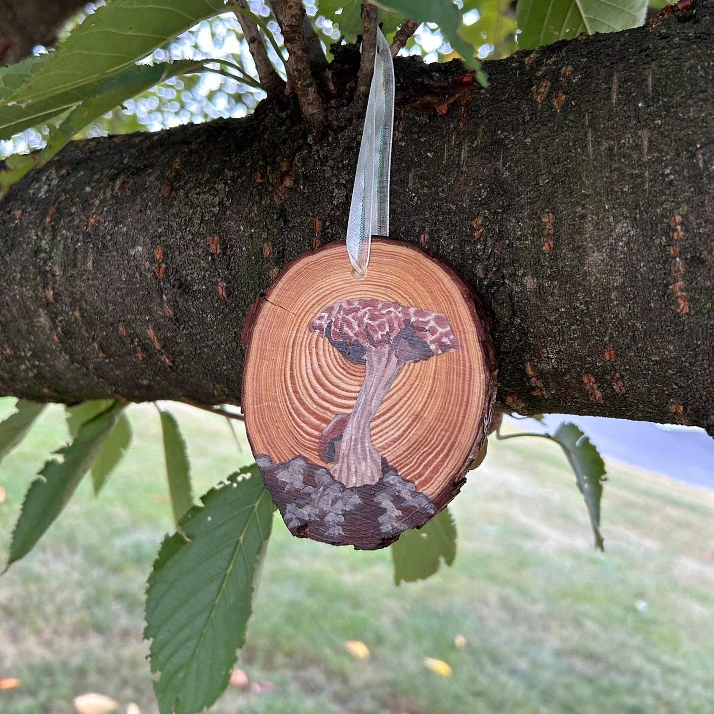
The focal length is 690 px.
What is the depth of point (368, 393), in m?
0.218
